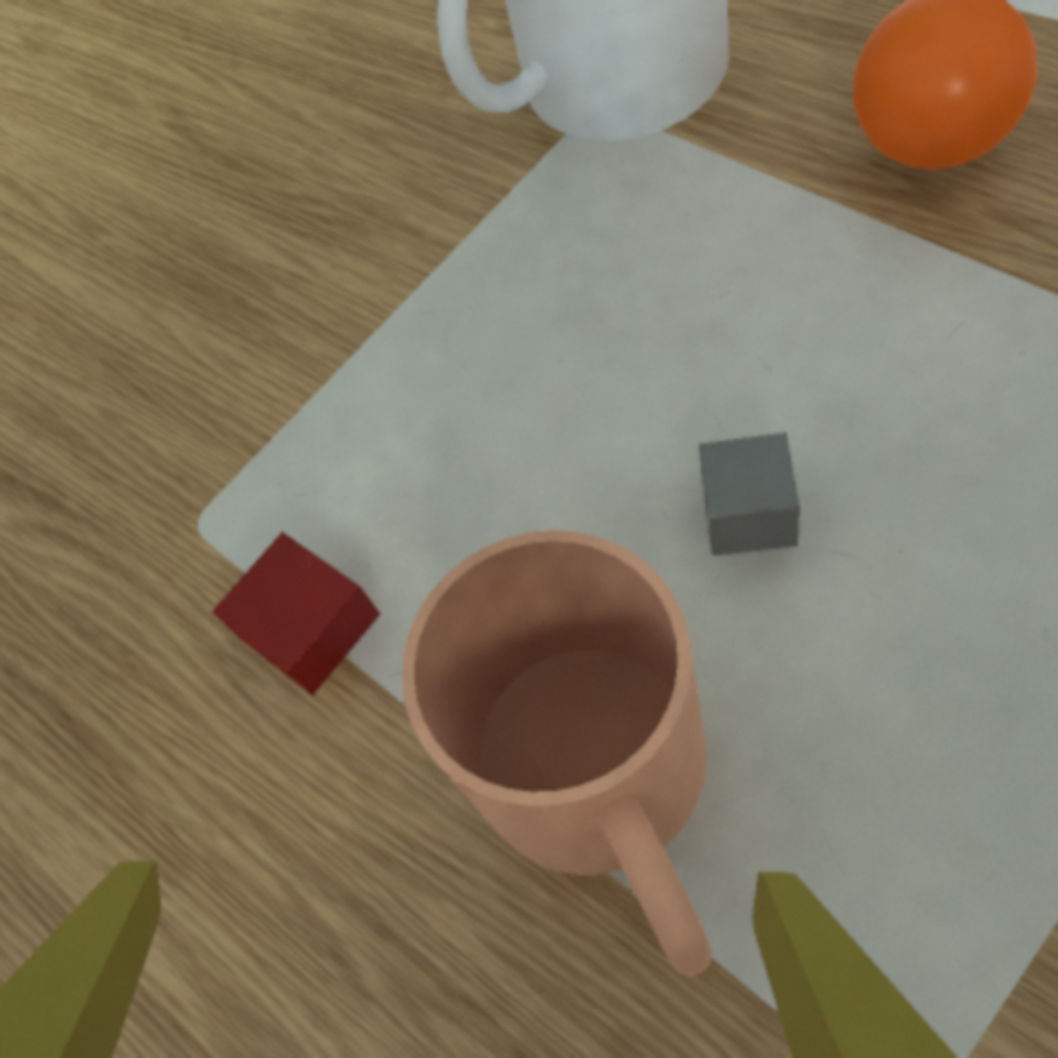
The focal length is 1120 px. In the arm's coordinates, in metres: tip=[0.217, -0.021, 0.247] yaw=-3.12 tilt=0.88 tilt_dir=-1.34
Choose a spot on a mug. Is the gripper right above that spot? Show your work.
Mug: pixel (567, 708)
Where the gripper would land if it went straight down: (611, 1012)
Gap right in the picture ≈ -0.008 m
Gap up in the picture ≈ 0.081 m
Picture right, in the arm's axes = (cos(yaw), sin(yaw)) = (cos(-3.12), sin(-3.12)) = (-1.000, -0.022)
Picture up, in the arm's axes = (-sin(yaw), cos(yaw)) = (0.022, -1.000)
Move = gap right × picture right + gap up × picture up = -0.008 × (-1.000, -0.022) + 0.081 × (0.022, -1.000) = (0.010, -0.081) m
Target = tip + move = (0.217, -0.021) + (0.010, -0.081) = (0.227, -0.102) m
Distance to move = √(0.010² + (-0.081)²) = 0.082 m
Lined up (within 0.02 m)? 0.082 ≥ 0.02, so no
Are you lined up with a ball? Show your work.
Ball: pixel (944, 80)
Where the gripper would land if it went straight down: (611, 1012)
Gap right in the picture ≈ 0.122 m
Gap up in the picture ≈ 0.264 m
Picture right, in the arm's axes = (cos(yaw), sin(yaw)) = (cos(-3.12), sin(-3.12)) = (-1.000, -0.022)
Picture up, in the arm's axes = (-sin(yaw), cos(yaw)) = (0.022, -1.000)
Move = gap right × picture right + gap up × picture up = 0.122 × (-1.000, -0.022) + 0.264 × (0.022, -1.000) = (-0.116, -0.267) m
Target = tip + move = (0.217, -0.021) + (-0.116, -0.267) = (0.101, -0.288) m
Distance to move = √((-0.116)² + (-0.267)²) = 0.291 m
Lined up (within 0.02 m)? 0.291 ≥ 0.02, so no
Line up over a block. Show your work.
Block: pixel (298, 611)
Where the gripper would land if it went straight down: (611, 1012)
Gap right in the picture ≈ -0.089 m
Gap up in the picture ≈ 0.112 m
Picture right, in the arm's axes = (cos(yaw), sin(yaw)) = (cos(-3.12), sin(-3.12)) = (-1.000, -0.022)
Picture up, in the arm's axes = (-sin(yaw), cos(yaw)) = (0.022, -1.000)
Move = gap right × picture right + gap up × picture up = -0.089 × (-1.000, -0.022) + 0.112 × (0.022, -1.000) = (0.091, -0.110) m
Target = tip + move = (0.217, -0.021) + (0.091, -0.110) = (0.308, -0.131) m
Distance to move = √(0.091² + (-0.110)²) = 0.143 m
Lined up already (within 0.02 m)? 0.143 ≥ 0.02, so no
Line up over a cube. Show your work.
Cube: pixel (750, 494)
Where the gripper would land if it went straight down: (611, 1012)
Gap right in the picture ≈ 0.049 m
Gap up in the picture ≈ 0.135 m
Picture right, in the arm's axes = (cos(yaw), sin(yaw)) = (cos(-3.12), sin(-3.12)) = (-1.000, -0.022)
Picture up, in the arm's axes = (-sin(yaw), cos(yaw)) = (0.022, -1.000)
Move = gap right × picture right + gap up × picture up = 0.049 × (-1.000, -0.022) + 0.135 × (0.022, -1.000) = (-0.046, -0.136) m
Target = tip + move = (0.217, -0.021) + (-0.046, -0.136) = (0.171, -0.157) m
Distance to move = √((-0.046)² + (-0.136)²) = 0.144 m
Lined up already (within 0.02 m)? 0.144 ≥ 0.02, so no
